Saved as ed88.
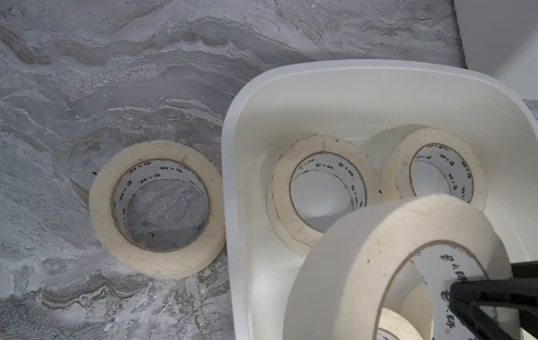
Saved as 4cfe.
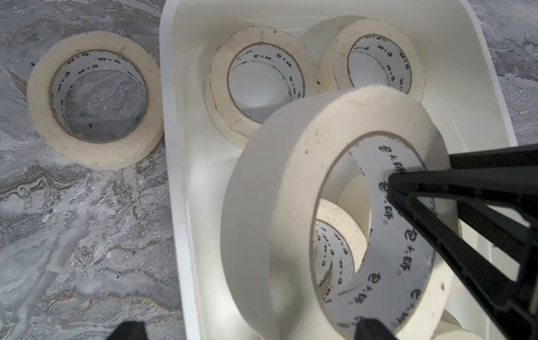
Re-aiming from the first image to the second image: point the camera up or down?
down
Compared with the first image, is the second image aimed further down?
yes
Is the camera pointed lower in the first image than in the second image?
no
